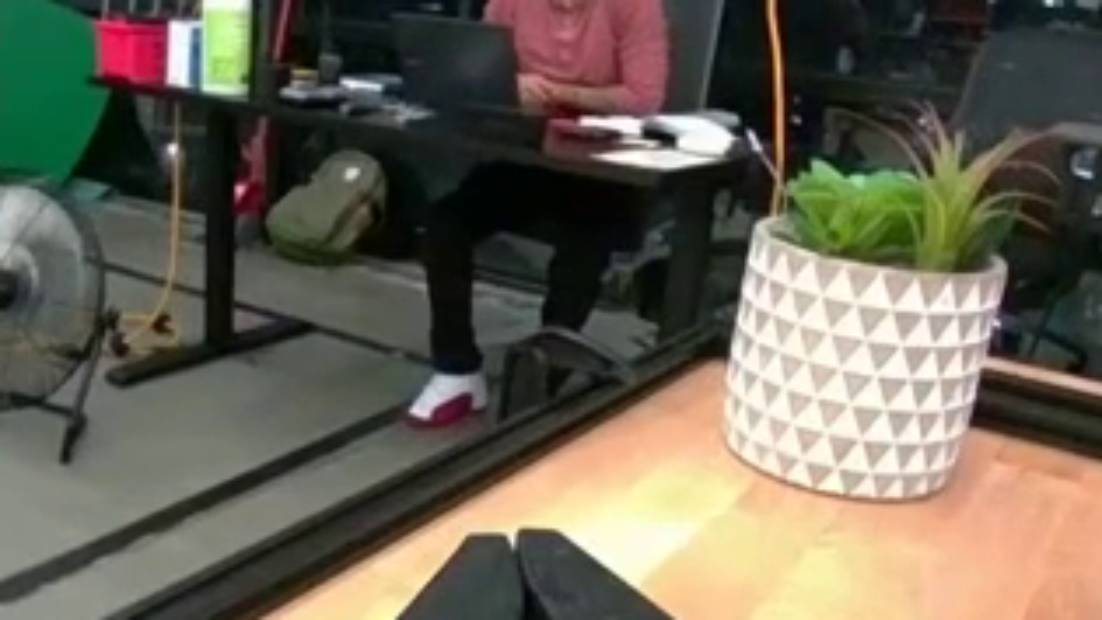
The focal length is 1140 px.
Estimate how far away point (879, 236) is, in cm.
58.9
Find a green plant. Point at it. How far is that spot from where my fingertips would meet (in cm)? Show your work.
Where the fingertips would meet: pixel (517, 583), depth ≈ 11.0 cm
Green plant: pixel (928, 215), depth ≈ 58.0 cm
Forward = object depth − fingertip depth = 58.0 − 11.0 = 47.0 cm
Right of the fingertips ≈ 25.6 cm
Down from the fingertips ≈ -10.6 cm
Distance = √(forward² + right² + down²) = √(47.0² + 25.6² + (-10.6)²) = 54.6 cm
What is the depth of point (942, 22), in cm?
312.9
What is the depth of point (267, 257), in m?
3.880
